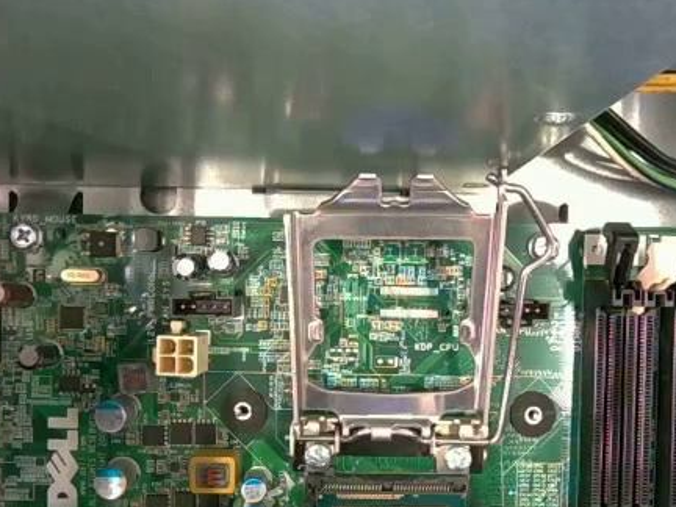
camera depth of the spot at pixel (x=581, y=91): 3 inches
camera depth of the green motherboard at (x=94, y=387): 6 inches
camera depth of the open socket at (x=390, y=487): 6 inches
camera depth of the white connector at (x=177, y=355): 6 inches
